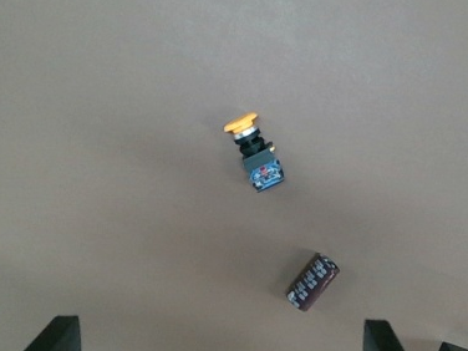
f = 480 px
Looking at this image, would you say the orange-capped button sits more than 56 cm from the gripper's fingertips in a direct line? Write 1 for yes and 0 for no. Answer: 0
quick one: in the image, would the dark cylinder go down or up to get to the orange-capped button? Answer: up
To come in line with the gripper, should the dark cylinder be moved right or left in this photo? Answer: left
